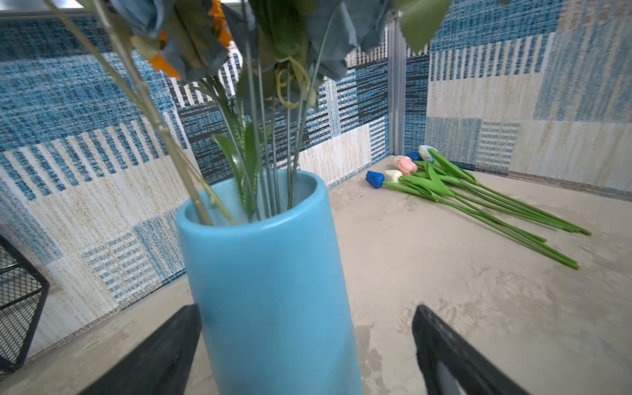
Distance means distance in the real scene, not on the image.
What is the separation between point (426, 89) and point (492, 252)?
17.25 inches

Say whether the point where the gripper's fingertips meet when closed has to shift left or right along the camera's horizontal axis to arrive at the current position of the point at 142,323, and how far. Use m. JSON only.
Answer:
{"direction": "left", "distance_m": 0.235}

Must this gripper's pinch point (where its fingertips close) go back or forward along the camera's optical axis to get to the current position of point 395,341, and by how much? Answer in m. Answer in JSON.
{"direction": "forward", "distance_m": 0.150}

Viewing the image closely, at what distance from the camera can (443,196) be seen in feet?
1.478

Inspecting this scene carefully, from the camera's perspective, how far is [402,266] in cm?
32.8

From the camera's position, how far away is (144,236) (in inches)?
14.91

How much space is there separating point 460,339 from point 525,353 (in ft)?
0.787

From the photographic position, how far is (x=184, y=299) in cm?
34.8

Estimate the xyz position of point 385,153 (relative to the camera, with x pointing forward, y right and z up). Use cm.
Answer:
(71.6, 26.4, 11.2)

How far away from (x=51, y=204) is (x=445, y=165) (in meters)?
0.685

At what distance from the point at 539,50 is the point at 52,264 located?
87.6cm

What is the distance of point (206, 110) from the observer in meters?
0.388

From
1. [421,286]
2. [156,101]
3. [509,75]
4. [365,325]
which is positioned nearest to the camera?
[365,325]

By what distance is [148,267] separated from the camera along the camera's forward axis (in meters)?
0.391

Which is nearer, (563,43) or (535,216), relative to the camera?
(535,216)

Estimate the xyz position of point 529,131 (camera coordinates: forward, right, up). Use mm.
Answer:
(464, 475, 116)

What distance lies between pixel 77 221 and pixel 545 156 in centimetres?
85.2

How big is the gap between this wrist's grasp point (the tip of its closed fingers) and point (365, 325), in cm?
21.2

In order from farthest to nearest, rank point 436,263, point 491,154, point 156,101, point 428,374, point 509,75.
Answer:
point 491,154 > point 509,75 > point 156,101 > point 436,263 > point 428,374

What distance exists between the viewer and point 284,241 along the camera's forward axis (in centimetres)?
9.3

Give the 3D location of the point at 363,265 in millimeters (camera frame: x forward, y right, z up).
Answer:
(340, 93, -107)

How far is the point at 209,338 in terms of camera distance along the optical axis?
0.356 ft

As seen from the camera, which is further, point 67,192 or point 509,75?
point 509,75

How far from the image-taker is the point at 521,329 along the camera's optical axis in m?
0.233

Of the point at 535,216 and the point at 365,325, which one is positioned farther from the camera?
the point at 535,216

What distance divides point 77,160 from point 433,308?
50.4 cm

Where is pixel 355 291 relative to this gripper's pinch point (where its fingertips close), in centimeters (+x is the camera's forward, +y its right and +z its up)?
(21.2, 7.3, -7.9)
